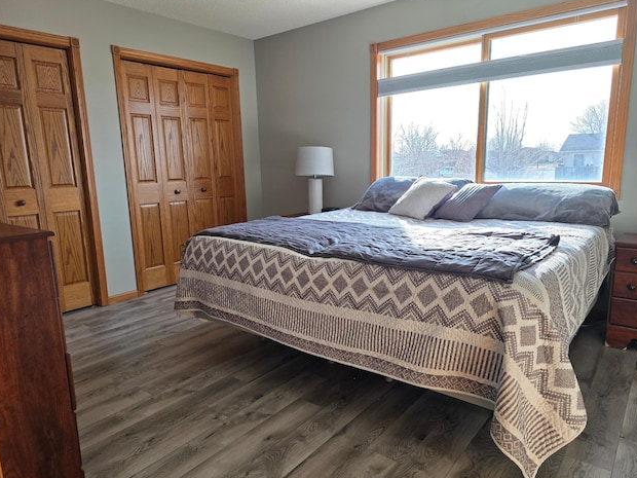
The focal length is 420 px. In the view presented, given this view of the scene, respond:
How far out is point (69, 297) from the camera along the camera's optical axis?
133 inches

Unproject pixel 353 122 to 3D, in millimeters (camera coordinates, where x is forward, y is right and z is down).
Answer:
(3913, 327, -1071)

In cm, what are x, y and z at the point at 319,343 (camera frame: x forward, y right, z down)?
(192, 0, 47)

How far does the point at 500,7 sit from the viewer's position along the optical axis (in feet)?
10.1

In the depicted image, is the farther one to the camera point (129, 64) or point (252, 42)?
point (252, 42)

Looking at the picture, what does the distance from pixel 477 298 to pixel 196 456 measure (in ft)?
4.00

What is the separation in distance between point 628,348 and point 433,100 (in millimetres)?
2295

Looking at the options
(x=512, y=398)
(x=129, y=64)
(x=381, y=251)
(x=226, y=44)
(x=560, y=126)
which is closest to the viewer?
(x=512, y=398)

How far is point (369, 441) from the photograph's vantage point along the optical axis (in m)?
1.71

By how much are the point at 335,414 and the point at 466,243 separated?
3.25 feet

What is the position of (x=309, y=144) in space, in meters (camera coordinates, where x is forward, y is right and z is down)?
(4.29, -0.09, -0.96)

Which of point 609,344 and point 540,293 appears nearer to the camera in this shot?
point 540,293

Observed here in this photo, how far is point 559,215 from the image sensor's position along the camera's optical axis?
2659mm

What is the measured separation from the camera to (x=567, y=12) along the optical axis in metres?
2.84

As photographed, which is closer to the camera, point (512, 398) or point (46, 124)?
point (512, 398)

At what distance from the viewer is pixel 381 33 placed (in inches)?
143

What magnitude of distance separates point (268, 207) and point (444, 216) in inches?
91.8

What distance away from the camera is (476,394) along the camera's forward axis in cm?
153

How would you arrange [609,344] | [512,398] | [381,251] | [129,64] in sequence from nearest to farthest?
[512,398] < [381,251] < [609,344] < [129,64]

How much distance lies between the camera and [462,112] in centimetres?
343

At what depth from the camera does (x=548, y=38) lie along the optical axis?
9.85 feet

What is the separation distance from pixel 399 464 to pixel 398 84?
3002mm

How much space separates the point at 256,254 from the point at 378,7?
2.65m
